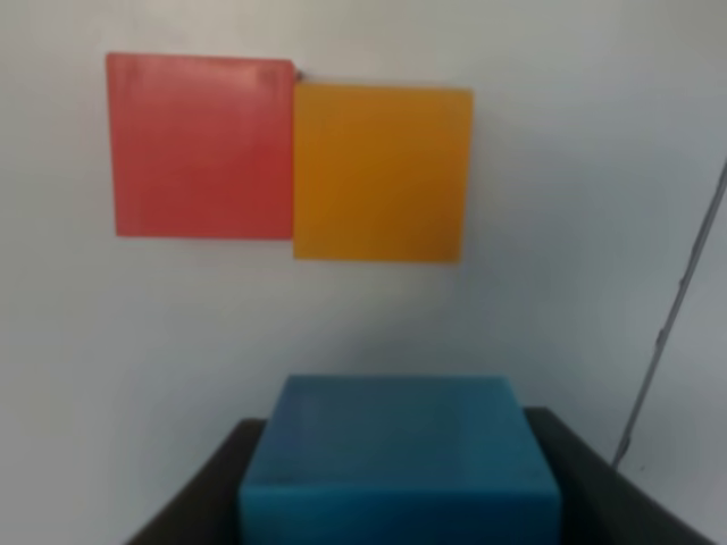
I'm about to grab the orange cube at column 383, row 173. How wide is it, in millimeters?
~40 millimeters.
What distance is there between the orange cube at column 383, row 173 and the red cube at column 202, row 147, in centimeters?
~4.1 centimeters.
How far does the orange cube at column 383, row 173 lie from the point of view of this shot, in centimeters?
~15.7 centimeters.
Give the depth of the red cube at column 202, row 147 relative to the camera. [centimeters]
~15.5 centimeters.
